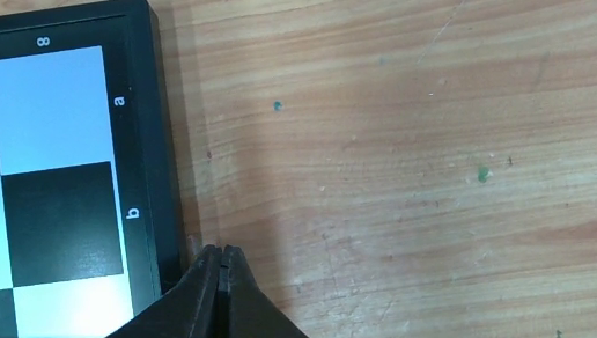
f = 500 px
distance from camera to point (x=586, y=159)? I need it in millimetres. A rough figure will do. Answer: 163 mm
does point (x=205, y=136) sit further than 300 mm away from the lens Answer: no
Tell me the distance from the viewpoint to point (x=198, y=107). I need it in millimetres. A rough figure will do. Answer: 154 mm
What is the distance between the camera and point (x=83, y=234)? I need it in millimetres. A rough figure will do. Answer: 134 mm
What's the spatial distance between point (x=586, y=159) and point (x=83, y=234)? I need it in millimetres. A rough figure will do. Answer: 152 mm
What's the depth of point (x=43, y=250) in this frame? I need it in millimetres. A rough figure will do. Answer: 132 mm
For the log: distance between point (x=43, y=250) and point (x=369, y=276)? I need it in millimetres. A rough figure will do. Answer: 96 mm
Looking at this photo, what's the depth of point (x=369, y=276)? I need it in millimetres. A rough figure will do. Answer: 154 mm
